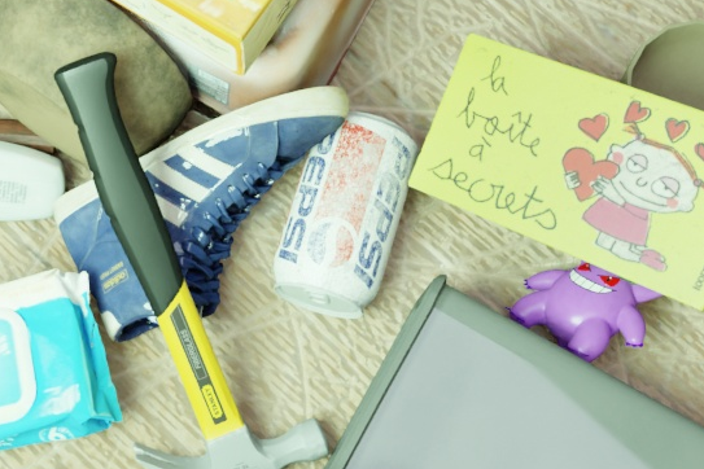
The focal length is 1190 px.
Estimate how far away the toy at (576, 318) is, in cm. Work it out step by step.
Edge pixels: (524, 284), (645, 335)
True span ≈ 9.3 cm
Span in pixels = sqrt((645 - 524)^2 + (335 - 284)^2) = 131 px
Depth = focal length * true span / span in pixels = 1190 * 9.3 / 131 = 84.5 cm
